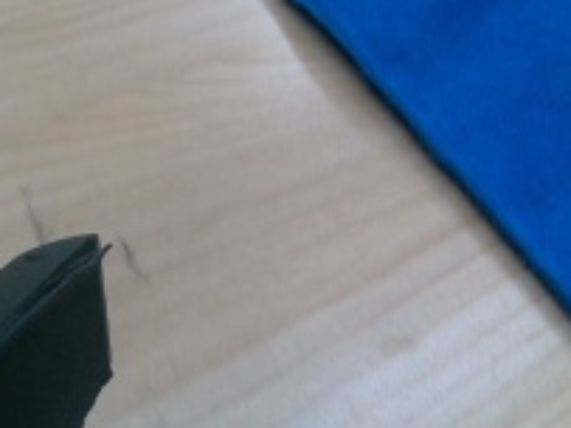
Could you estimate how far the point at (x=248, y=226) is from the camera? Roughly 18.4 cm.
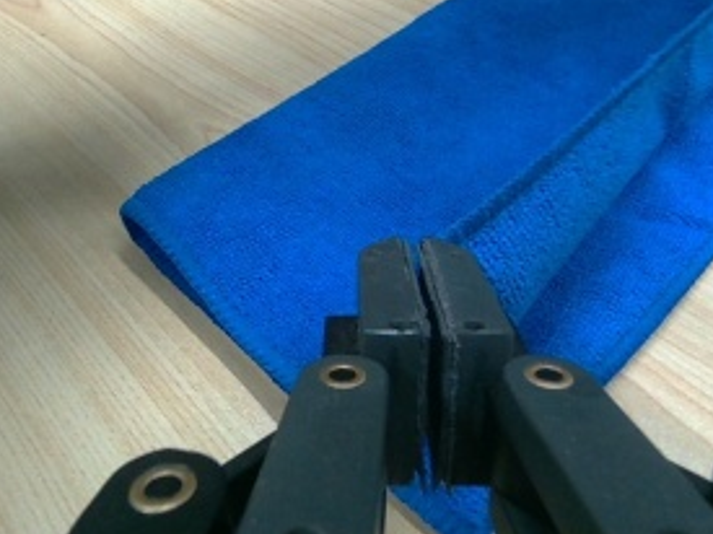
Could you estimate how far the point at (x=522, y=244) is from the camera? Roughly 13.3 cm.
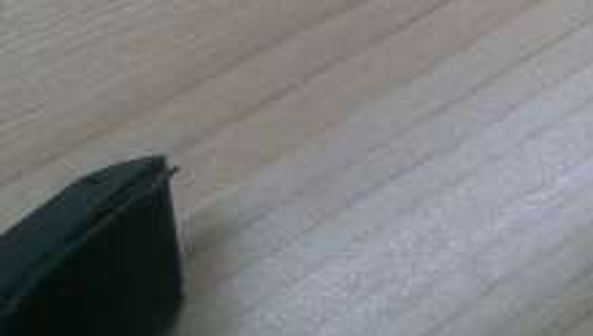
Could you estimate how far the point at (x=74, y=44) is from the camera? Roughly 12.8 cm.
